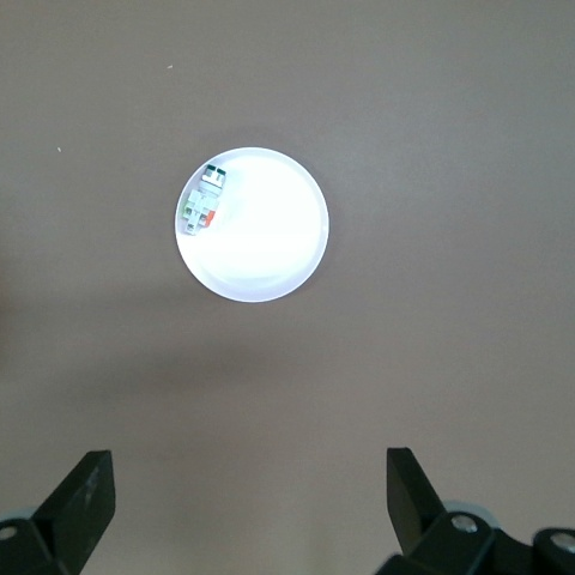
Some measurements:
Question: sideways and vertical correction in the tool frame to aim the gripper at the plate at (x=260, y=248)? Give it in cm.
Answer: 1.0 centimetres to the left / 6.2 centimetres up

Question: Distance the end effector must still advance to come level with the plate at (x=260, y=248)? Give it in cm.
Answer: approximately 42.3 centimetres

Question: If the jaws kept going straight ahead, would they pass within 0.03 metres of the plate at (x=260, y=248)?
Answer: no

